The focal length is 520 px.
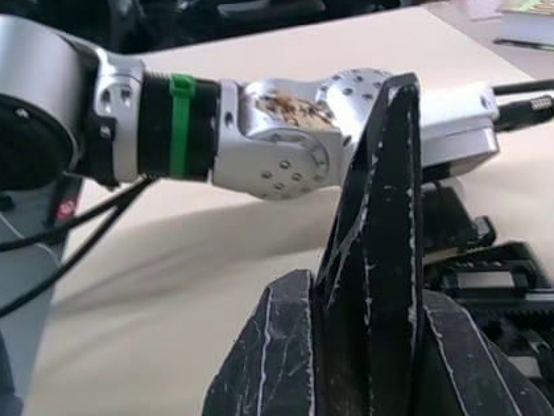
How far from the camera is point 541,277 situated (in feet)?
0.580

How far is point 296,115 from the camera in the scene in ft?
0.882

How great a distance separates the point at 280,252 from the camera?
30.5 centimetres

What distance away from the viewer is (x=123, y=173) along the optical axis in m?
0.272

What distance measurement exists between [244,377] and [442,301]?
0.034 meters

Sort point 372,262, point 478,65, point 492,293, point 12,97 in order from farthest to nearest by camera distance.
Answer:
point 478,65 → point 12,97 → point 492,293 → point 372,262

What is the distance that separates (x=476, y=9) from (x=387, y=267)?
64.9 cm

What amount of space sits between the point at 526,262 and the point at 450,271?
1.14 inches

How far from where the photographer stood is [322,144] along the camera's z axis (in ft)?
0.885

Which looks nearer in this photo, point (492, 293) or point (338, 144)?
point (492, 293)

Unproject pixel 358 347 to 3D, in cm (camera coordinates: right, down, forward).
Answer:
(1.2, 2.1, 7.5)

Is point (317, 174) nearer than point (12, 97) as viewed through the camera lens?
No

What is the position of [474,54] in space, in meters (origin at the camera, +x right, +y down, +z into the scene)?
(0.196, -0.152, 0.505)

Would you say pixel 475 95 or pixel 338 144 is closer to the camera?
pixel 475 95

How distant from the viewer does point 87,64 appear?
10.29 inches

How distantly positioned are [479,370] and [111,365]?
226 millimetres

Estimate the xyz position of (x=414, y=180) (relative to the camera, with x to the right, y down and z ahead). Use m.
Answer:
(0.019, -0.004, 0.070)

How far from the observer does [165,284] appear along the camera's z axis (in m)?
0.298

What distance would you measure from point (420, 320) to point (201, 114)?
20.8 cm

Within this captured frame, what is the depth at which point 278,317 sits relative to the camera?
74mm

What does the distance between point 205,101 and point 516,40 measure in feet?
1.280

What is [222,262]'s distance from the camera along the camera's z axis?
12.07 inches

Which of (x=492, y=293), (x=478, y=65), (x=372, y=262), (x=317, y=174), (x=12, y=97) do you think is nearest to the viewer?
(x=372, y=262)
